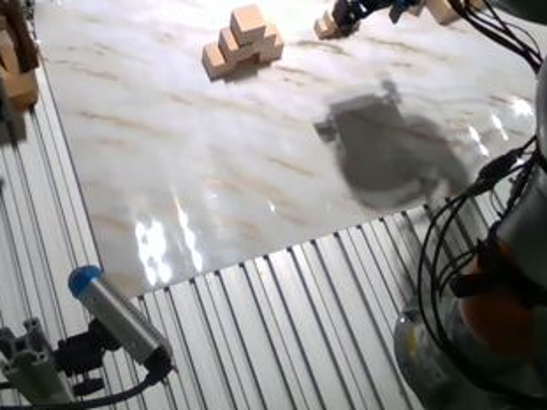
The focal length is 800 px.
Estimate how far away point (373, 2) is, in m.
1.25
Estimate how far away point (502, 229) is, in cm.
94.8
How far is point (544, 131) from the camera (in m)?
0.79
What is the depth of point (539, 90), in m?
0.77
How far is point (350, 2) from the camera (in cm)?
122.7
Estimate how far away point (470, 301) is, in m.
0.97
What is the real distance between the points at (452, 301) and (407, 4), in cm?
51.5
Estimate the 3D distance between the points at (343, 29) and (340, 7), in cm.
5.9
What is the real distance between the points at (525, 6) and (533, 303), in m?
0.34
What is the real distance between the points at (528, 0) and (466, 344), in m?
0.43
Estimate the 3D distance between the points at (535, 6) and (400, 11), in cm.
47.3
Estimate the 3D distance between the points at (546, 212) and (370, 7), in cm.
48.8
